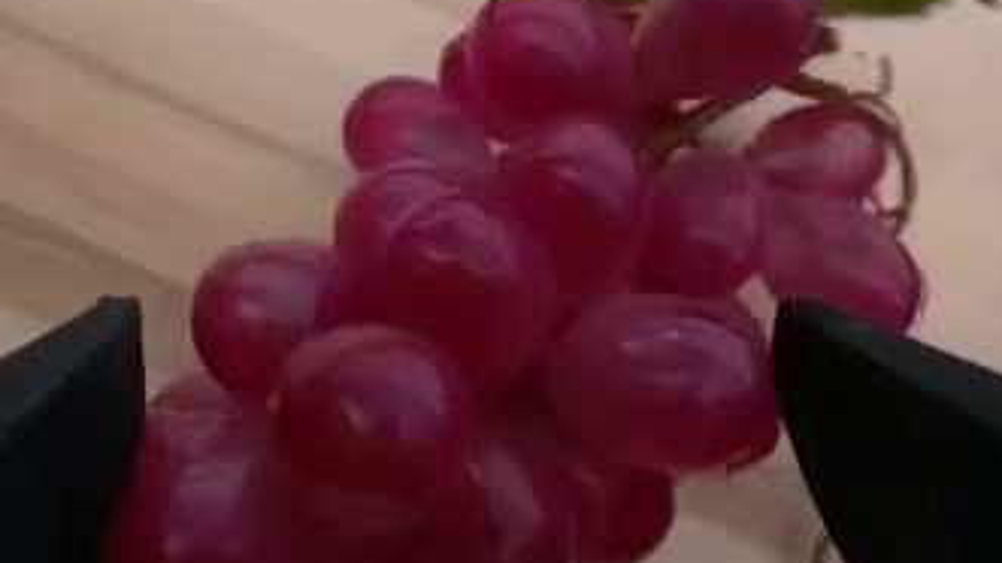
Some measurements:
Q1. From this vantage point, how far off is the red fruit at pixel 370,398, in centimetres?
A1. That's 9.0 centimetres.

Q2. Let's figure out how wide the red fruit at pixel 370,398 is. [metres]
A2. Around 0.019 metres across.

